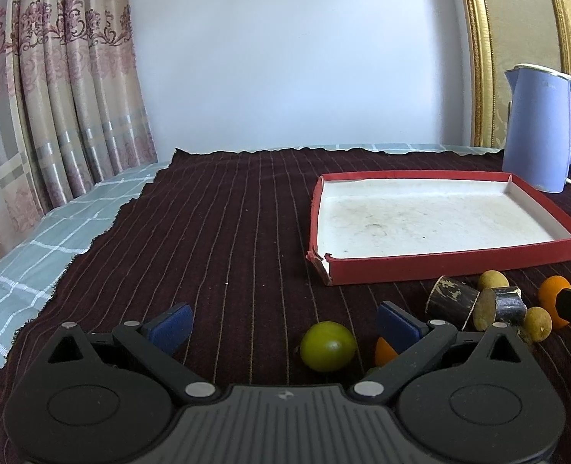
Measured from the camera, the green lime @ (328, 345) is 163 mm away.
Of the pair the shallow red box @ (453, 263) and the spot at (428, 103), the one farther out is the spot at (428, 103).
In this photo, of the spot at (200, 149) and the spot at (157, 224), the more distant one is the spot at (200, 149).
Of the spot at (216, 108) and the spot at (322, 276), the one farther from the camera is the spot at (216, 108).
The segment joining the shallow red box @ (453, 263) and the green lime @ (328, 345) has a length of 136 mm.
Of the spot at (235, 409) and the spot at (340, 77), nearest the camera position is the spot at (235, 409).
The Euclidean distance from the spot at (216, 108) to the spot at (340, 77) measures 467 mm.
